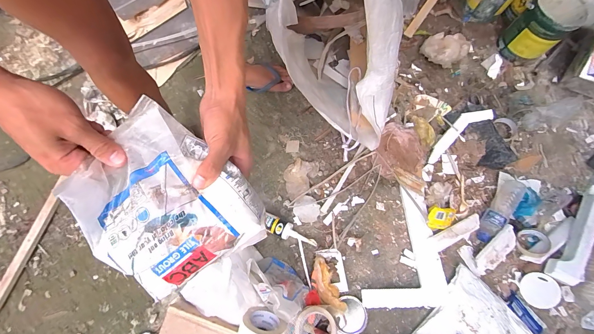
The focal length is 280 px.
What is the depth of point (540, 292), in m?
0.804
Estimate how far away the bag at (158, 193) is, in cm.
32.2
